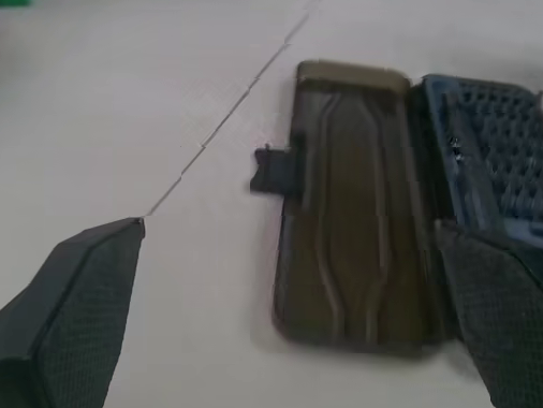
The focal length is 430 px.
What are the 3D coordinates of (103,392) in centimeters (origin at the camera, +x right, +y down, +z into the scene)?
(-3.0, 3.4, 7.5)

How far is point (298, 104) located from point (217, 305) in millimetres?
152

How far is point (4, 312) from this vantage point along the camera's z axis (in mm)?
60

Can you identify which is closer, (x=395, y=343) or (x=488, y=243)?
(x=488, y=243)

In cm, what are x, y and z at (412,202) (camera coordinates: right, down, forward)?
(7.8, -0.1, 23.9)

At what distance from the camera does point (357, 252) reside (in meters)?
0.214

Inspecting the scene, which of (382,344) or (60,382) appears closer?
(60,382)

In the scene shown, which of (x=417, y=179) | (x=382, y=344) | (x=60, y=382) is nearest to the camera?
(x=60, y=382)

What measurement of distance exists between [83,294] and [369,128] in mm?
239

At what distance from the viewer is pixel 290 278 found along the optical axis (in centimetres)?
20.0

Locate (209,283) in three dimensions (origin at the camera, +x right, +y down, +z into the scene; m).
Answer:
(-0.029, 0.038, 0.199)

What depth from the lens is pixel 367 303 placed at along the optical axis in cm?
19.5

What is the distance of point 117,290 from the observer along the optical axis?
8.2cm

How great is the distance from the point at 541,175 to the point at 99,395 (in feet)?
0.856

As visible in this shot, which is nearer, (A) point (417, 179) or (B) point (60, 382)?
(B) point (60, 382)

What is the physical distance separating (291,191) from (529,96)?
0.189m

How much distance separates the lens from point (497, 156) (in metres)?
0.250

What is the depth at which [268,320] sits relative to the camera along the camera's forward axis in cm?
19.1

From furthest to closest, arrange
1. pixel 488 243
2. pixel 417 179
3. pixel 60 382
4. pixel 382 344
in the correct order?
pixel 417 179
pixel 382 344
pixel 488 243
pixel 60 382

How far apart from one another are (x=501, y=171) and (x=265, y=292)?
15.3 cm

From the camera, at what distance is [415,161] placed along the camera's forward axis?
0.855 ft

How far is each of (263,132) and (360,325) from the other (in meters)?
0.137

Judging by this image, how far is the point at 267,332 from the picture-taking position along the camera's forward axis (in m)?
0.188
